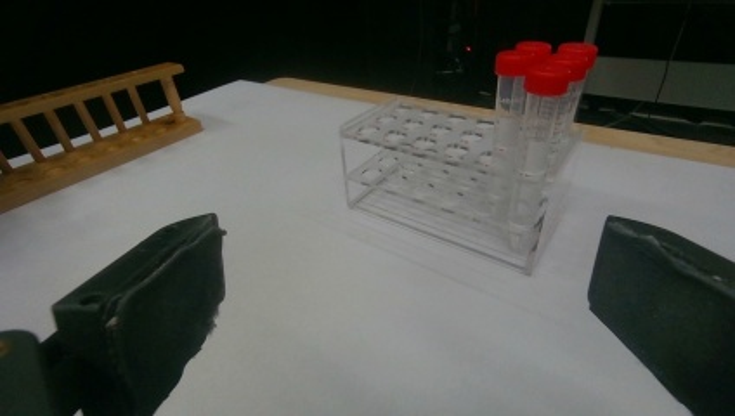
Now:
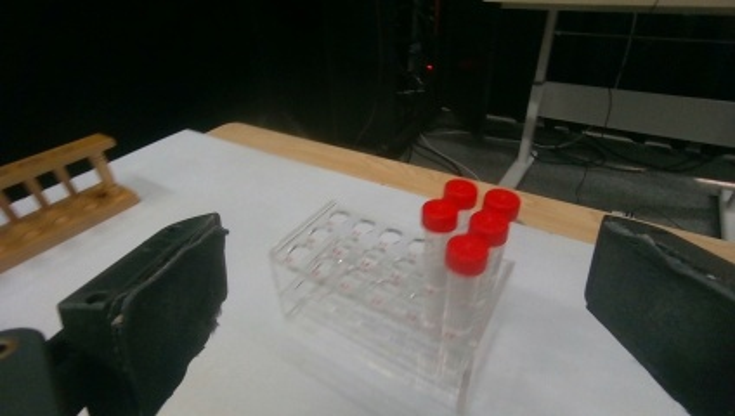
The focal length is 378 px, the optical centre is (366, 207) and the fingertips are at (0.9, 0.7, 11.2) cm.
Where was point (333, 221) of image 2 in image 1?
[397, 111]
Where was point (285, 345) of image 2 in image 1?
[350, 226]
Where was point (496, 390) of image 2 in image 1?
[563, 258]
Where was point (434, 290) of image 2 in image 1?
[505, 149]
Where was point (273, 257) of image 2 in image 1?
[342, 133]
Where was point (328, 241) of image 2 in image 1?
[395, 124]
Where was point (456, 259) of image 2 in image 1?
[538, 77]
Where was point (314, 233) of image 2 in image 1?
[380, 119]
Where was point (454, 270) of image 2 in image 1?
[533, 92]
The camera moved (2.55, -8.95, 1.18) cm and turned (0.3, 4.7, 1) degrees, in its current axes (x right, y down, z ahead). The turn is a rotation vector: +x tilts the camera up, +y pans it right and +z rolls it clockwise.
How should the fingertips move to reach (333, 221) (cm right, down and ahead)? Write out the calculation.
Match in image 1: (397, 111)
Lens distortion: small
Corrected for the turn = (397, 111) rotated by (-0.3, -4.7, -1) degrees = (364, 113)
Disparity in y = 113 − 221 = -108 px
Pixels from centre = 113 − 207 = -94 px
Depth = (focal length × move down − pixels from centre × move ahead) ÷ disparity = (378 × (-8.95) − (-94) × 1.18) ÷ (-108) = (-3383.1 − (-110.92)) ÷ (-108) = -3272.18 ÷ (-108) = 30.3 cm
Right of the camera = (x − centre x) × depth ÷ focal length = (333 − 366) × 30.3 ÷ 378 = -2.6 cm
Down from the camera = (y − centre y) × depth ÷ focal length = (221 − 207) × 30.3 ÷ 378 = 1.1 cm
Offset = (right, down, depth) − fingertips = (-2.6, 1.1, 30.3) − (0.9, 0.7, 11.2) = (-3.5, 0.4, 19.1) cm
Between the fingers? no
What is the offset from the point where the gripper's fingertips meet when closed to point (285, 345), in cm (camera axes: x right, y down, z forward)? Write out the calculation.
Match in image 1: (350, 226)
Lens distortion: small
Corrected for the turn = (350, 226) rotated by (-0.3, -4.7, -1) degrees = (319, 229)
Disparity in y = 229 − 345 = -116 px
Pixels from centre = 229 − 207 = 22 px
Depth = (focal length × move down − pixels from centre × move ahead) ÷ disparity = (378 × (-8.95) − 22 × 1.18) ÷ (-116) = (-3383.1 − 25.96) ÷ (-116) = -3409.06 ÷ (-116) = 29.4 cm
Right of the camera ≈ -6.4 cm
Down from the camera ≈ 10.9 cm
Offset = (right, down, depth) − fingertips = (-6.4, 10.9, 29.4) − (0.9, 0.7, 11.2) = (-7.3, 10.2, 18.2) cm
Between the fingers? no
